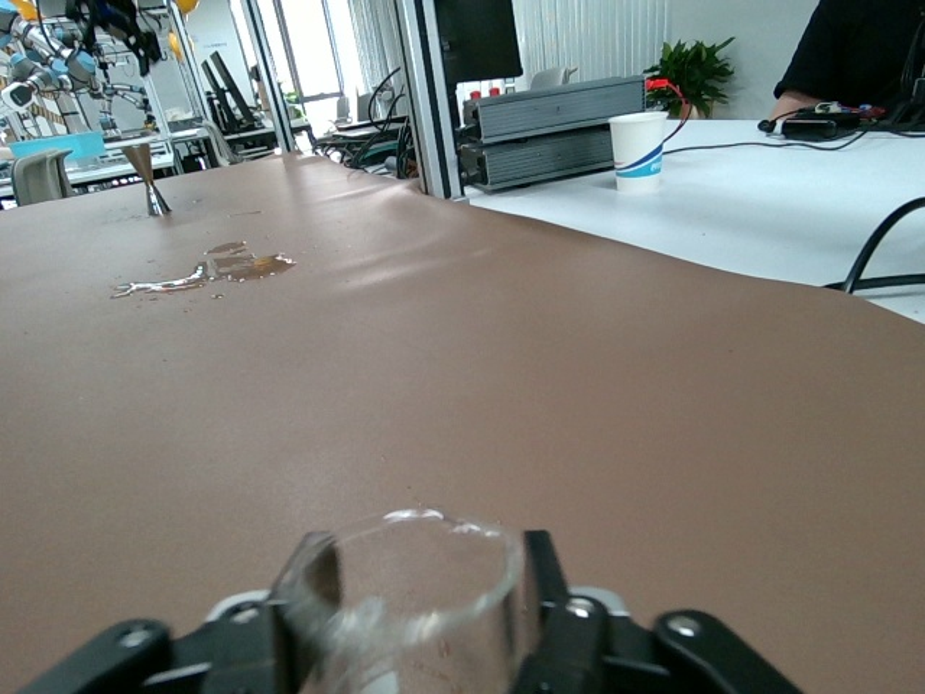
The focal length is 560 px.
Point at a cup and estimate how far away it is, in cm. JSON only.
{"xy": [638, 133], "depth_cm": 65.0}
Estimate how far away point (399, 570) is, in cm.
17.8
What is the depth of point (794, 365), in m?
0.274
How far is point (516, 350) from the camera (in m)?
0.332
